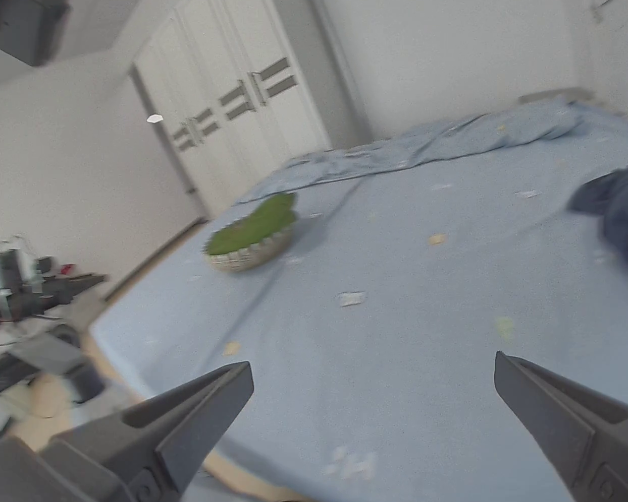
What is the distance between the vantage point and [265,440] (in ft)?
0.94

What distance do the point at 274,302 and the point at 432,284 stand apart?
0.31 m

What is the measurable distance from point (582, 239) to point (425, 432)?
371 mm

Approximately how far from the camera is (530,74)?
3.448 feet

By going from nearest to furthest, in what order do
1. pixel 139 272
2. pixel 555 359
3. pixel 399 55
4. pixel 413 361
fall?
pixel 555 359, pixel 413 361, pixel 399 55, pixel 139 272

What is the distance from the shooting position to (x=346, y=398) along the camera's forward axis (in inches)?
11.42

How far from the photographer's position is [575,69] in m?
0.85

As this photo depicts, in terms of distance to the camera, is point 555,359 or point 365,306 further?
point 365,306

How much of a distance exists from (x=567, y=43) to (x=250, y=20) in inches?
77.91

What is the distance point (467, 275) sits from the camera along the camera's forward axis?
1.156ft

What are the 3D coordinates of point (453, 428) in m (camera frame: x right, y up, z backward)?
(0.126, -0.176, -0.203)

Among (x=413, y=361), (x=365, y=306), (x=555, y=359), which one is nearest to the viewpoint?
(x=555, y=359)

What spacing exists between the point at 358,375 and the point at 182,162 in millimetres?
2692

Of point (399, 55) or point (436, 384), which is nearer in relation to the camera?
point (436, 384)

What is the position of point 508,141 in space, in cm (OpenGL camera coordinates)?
(60.7, 35.2, -64.5)

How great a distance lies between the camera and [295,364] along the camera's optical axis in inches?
14.63

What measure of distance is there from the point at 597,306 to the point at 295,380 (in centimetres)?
40.4

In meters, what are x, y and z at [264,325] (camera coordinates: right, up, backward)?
(-0.093, -0.135, -0.478)

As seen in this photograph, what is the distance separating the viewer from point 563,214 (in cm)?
33.2

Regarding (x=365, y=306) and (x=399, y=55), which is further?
(x=399, y=55)

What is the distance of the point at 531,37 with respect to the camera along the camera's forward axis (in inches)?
36.00

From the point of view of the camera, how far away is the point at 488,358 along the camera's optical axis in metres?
0.24

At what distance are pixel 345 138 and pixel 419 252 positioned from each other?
4.901 ft
